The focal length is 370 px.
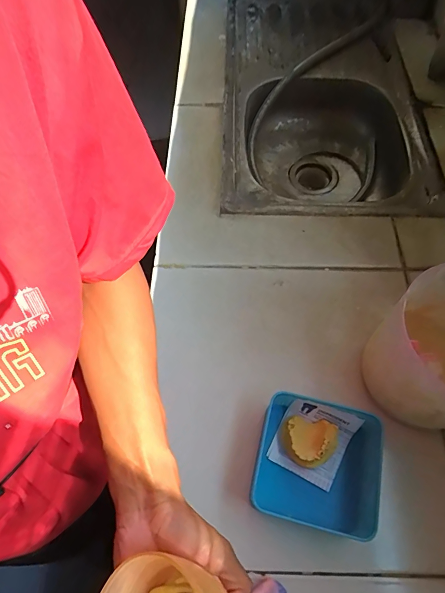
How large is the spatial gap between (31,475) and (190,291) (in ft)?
1.062

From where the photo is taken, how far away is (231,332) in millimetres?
554

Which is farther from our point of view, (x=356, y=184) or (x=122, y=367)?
(x=356, y=184)

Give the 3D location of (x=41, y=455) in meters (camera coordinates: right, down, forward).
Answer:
(-0.164, 0.144, 0.331)

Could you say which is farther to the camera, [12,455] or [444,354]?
[444,354]

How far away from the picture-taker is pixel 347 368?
1.648ft

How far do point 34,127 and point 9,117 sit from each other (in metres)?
0.013

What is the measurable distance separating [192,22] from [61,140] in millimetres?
914

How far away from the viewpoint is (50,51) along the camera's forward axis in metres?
0.203

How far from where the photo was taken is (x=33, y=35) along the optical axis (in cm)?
19.2

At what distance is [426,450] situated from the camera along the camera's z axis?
460 millimetres

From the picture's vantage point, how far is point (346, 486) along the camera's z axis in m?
0.416

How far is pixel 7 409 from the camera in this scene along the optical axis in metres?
0.262

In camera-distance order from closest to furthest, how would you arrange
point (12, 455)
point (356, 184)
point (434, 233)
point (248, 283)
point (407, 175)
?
1. point (12, 455)
2. point (248, 283)
3. point (434, 233)
4. point (407, 175)
5. point (356, 184)

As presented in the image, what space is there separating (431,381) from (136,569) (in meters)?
0.312

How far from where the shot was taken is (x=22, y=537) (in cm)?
35.3

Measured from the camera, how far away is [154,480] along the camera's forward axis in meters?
0.306

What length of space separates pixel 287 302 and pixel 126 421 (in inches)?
12.45

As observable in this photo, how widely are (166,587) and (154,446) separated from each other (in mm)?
112

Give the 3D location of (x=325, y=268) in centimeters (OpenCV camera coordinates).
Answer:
(16.2, -4.4, 58.4)

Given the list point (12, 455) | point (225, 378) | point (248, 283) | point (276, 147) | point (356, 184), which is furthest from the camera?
point (276, 147)

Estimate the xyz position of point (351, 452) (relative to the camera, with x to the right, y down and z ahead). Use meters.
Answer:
(0.156, 0.189, 0.441)
